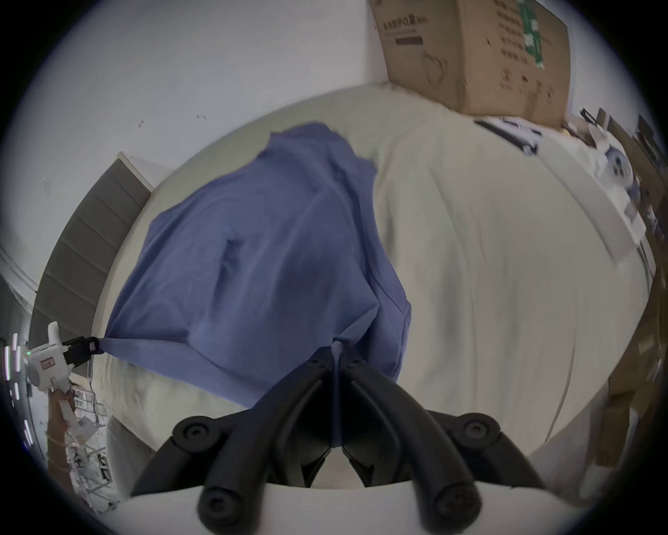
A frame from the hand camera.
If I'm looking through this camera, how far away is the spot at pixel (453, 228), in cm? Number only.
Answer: 18.7
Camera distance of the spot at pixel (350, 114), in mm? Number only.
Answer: 415
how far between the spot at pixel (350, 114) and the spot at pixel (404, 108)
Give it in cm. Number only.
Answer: 14.1
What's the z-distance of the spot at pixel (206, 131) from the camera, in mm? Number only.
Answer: 722
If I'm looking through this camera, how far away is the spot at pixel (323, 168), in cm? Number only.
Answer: 23.0
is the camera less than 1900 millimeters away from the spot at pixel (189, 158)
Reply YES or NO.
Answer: YES
